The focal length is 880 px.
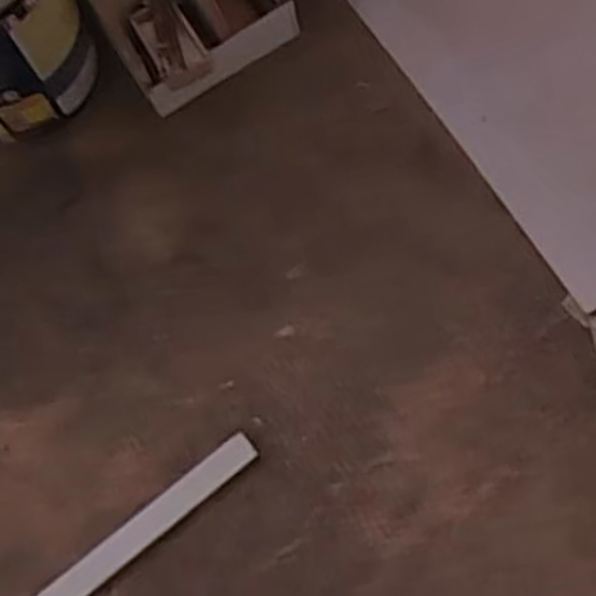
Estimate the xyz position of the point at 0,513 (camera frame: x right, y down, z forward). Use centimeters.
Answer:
(-41.1, 29.6, 124.6)

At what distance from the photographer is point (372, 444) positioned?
4.085 ft

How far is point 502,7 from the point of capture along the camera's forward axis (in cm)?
113.5

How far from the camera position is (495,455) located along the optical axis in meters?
1.221

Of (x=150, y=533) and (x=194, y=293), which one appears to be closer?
(x=150, y=533)

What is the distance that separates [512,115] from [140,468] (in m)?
0.722

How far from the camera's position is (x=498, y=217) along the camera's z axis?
1300 millimetres

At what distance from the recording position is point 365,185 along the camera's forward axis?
1359 millimetres

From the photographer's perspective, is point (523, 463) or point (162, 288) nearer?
point (523, 463)

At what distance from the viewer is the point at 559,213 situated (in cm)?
125.7

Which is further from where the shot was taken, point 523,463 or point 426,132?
point 426,132

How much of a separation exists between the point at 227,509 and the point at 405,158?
1.929 ft

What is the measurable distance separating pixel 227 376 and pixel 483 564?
433mm

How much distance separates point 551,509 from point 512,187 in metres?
0.478

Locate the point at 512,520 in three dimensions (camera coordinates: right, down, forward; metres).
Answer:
(0.285, 0.294, 1.193)

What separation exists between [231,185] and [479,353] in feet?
1.489

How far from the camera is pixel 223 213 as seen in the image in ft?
4.458

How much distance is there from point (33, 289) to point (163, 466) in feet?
1.150

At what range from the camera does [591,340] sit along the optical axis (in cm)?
123.8

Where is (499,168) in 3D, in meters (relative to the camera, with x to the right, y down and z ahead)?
(0.313, -0.202, 1.347)

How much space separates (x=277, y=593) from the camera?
3.935 ft
